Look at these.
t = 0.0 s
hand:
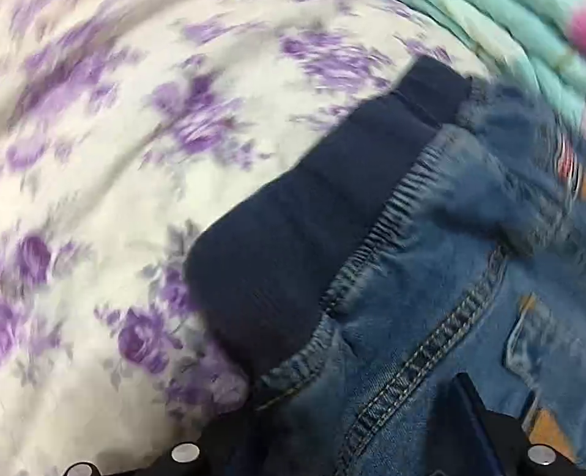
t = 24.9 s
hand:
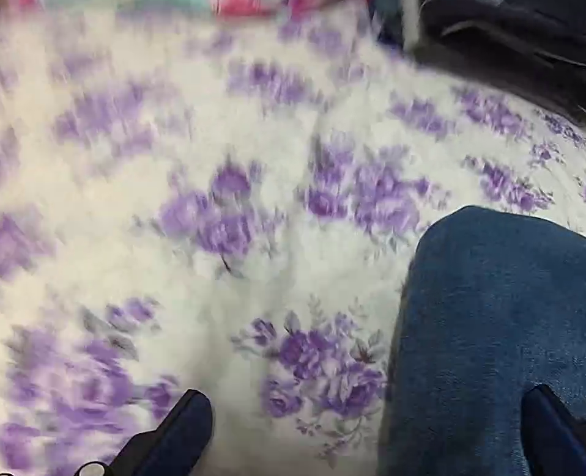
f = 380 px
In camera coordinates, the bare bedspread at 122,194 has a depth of 14.9 cm.
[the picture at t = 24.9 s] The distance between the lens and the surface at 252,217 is 15.1 cm.
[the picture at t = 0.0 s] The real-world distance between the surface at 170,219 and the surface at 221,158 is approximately 3.6 cm.
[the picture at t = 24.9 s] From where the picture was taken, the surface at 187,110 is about 18.6 cm away.
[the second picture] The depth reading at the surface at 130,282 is 12.4 cm.
